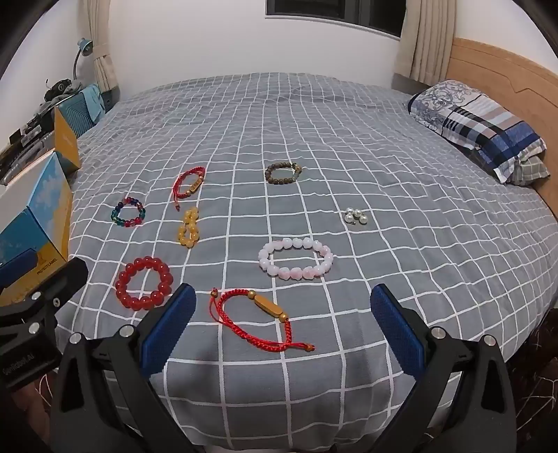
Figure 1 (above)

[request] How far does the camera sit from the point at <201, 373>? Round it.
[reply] approximately 5 inches
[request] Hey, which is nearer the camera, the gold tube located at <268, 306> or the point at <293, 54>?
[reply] the gold tube located at <268, 306>
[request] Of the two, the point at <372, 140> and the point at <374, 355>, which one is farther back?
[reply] the point at <372, 140>
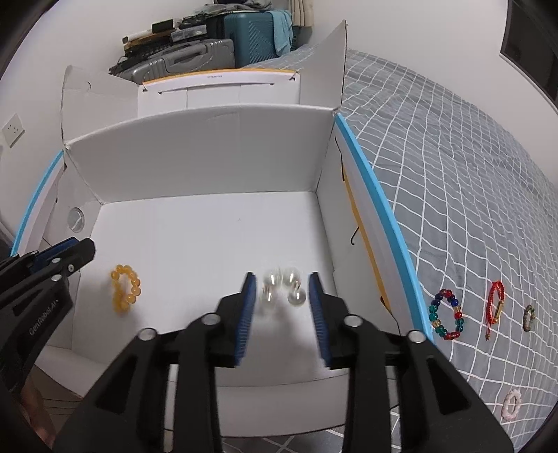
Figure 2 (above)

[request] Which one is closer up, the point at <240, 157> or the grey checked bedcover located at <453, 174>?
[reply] the point at <240, 157>
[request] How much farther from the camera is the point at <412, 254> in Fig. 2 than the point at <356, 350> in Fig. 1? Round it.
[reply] 3 inches
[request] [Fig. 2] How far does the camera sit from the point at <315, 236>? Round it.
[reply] approximately 9 inches
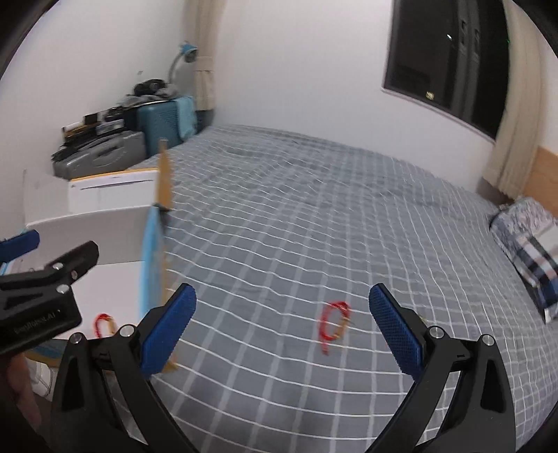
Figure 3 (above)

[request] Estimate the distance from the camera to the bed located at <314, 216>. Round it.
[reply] approximately 23 inches
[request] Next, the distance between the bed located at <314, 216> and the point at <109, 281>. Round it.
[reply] approximately 21 inches
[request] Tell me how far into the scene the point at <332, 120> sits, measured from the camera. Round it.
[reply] approximately 41 inches
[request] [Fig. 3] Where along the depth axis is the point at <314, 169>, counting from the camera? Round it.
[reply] approximately 35 inches
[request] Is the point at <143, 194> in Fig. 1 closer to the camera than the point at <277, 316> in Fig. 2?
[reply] no
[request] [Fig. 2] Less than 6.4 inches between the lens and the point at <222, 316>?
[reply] yes
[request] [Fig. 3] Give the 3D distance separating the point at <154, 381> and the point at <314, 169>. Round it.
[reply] approximately 34 inches
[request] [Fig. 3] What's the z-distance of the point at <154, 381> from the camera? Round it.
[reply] approximately 7 inches
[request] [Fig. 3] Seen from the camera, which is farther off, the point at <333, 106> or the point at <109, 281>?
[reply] the point at <333, 106>
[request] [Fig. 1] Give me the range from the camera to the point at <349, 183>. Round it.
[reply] approximately 13 inches
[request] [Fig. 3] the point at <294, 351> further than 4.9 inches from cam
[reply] yes
